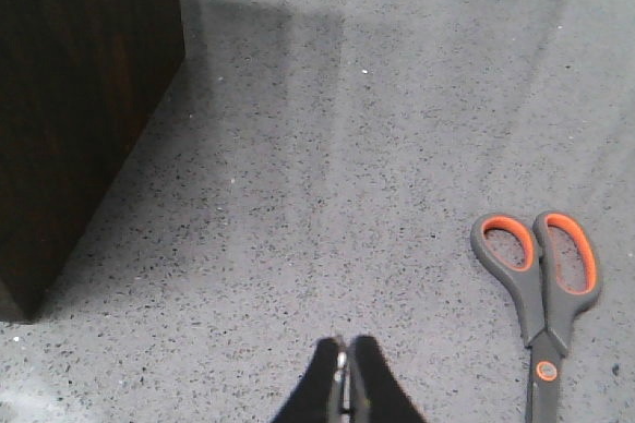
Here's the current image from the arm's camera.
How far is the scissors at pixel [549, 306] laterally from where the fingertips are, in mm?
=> right by 116 mm
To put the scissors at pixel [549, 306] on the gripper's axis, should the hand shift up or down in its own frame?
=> down
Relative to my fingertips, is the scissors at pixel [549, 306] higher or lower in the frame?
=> higher
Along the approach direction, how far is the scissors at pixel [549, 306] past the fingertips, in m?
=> 0.173 m
